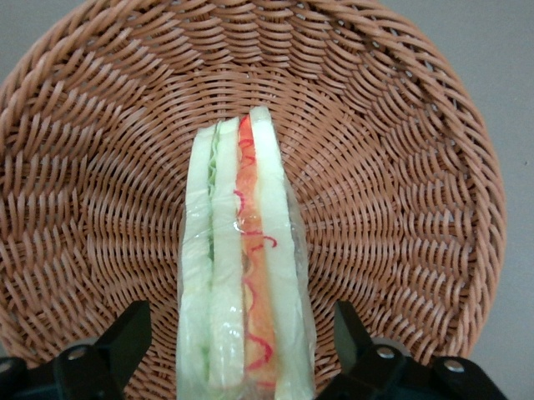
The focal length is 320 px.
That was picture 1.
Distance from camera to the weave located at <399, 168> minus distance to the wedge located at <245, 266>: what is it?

The distance from the camera to the weave located at <399, 168> exceeds that to the wedge located at <245, 266> by 3.1 in.

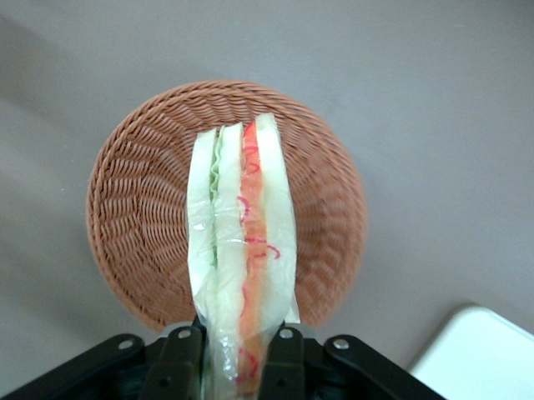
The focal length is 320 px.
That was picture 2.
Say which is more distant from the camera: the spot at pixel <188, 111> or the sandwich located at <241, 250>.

Seen from the camera, of the spot at pixel <188, 111> and the sandwich located at <241, 250> the further one is the spot at pixel <188, 111>.

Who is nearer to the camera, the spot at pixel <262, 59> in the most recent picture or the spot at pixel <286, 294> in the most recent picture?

Depth-wise, of the spot at pixel <262, 59> in the most recent picture and the spot at pixel <286, 294> in the most recent picture, the nearer is the spot at pixel <286, 294> in the most recent picture.

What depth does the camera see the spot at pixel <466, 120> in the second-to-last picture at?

In camera coordinates, the spot at pixel <466, 120> in the second-to-last picture has a depth of 6.4 in.

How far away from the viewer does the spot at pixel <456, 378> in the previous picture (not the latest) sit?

From where the picture was taken, the spot at pixel <456, 378> in the previous picture (not the latest) is about 3.6 in away.

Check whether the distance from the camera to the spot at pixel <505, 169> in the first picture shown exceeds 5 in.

Yes.

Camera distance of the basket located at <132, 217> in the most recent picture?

The distance from the camera to the basket located at <132, 217> in the most recent picture is 15.0 in.

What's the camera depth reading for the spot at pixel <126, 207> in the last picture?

Looking through the camera, the spot at pixel <126, 207> in the last picture is about 14.6 in away.

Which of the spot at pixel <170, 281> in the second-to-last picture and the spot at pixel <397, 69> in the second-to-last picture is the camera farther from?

Comparing the spot at pixel <397, 69> in the second-to-last picture and the spot at pixel <170, 281> in the second-to-last picture, the more distant object is the spot at pixel <170, 281> in the second-to-last picture.

